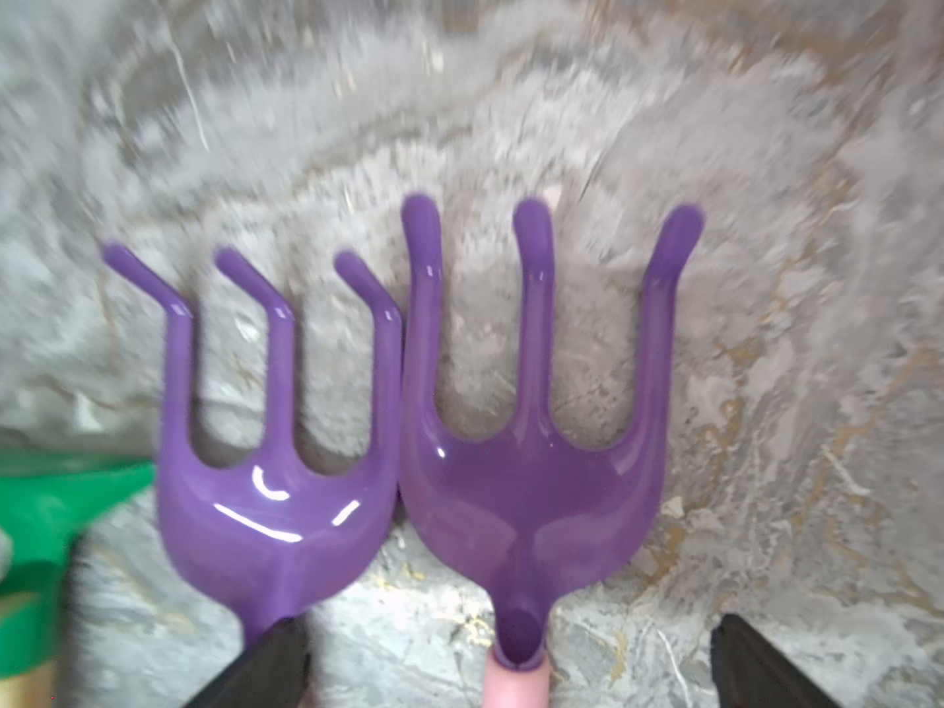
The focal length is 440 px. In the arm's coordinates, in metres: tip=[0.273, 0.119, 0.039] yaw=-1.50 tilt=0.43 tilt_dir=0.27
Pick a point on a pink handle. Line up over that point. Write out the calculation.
Pink handle: at (508, 705)
Where the gripper would land: (522, 590)
Error right in the picture: about -0.003 m
Error up in the picture: about -0.025 m
Picture right, in the arm's axes = (cos(yaw), sin(yaw)) = (cos(-1.50), sin(-1.50)) = (0.071, -0.997)
Picture up, in the arm's axes = (-sin(yaw), cos(yaw)) = (0.997, 0.071)
Move = error right * picture right + error up * picture up = -0.003 * (0.071, -0.997) + (-0.025) * (0.997, 0.071) = (-0.025, 0.001) m
Goal = tip + move = (0.273, 0.119) + (-0.025, 0.001) = (0.248, 0.120) m
Length of the move = sqrt((-0.025)^2 + 0.001^2) = 0.025 m
Already lined up (within 0.02 m)? 0.025 >= 0.02, so no
